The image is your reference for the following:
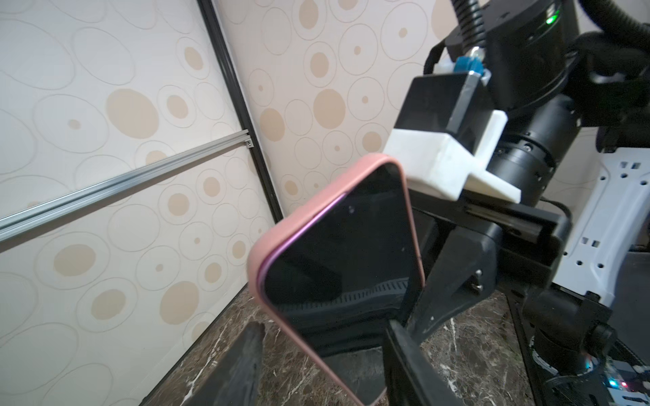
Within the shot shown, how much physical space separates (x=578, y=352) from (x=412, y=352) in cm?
41.4

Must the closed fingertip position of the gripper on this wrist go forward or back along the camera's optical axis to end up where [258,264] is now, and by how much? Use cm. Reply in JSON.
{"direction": "back", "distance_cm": 1.9}

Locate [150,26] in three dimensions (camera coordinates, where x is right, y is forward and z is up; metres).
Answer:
(-0.436, 0.577, 0.421)

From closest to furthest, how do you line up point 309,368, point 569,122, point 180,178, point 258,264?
point 258,264 → point 569,122 → point 309,368 → point 180,178

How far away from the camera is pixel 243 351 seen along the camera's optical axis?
75 millimetres

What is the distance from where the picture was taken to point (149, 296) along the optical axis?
22.06 inches

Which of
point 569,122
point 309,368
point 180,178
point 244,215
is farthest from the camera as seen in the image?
point 244,215

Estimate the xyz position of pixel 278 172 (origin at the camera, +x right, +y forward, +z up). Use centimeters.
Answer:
(-16.7, 87.1, 11.2)

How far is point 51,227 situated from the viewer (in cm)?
42.5

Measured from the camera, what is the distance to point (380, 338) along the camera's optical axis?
0.132 meters

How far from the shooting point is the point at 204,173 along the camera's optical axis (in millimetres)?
693

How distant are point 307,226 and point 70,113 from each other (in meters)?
0.640

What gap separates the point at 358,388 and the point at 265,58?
0.798 meters

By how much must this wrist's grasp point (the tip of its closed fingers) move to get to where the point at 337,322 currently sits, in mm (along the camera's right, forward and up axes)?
(8, 10, 0)

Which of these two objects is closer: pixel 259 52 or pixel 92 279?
pixel 92 279

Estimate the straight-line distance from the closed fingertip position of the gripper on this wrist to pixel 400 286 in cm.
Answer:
5.5

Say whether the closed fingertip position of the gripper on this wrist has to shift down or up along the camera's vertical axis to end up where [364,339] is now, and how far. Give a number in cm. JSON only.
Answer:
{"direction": "down", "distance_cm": 1.8}

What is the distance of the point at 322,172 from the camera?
78.8 centimetres

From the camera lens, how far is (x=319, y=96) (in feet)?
2.237

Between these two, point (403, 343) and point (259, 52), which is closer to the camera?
point (403, 343)

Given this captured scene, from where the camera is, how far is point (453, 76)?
0.305ft

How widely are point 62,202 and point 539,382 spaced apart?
33.92 inches

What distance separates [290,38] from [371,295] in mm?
729

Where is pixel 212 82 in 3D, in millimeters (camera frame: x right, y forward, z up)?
(-350, 728, 363)

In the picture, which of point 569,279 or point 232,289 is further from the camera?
point 232,289

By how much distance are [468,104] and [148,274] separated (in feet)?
2.315

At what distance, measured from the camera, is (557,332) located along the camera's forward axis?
1.023ft
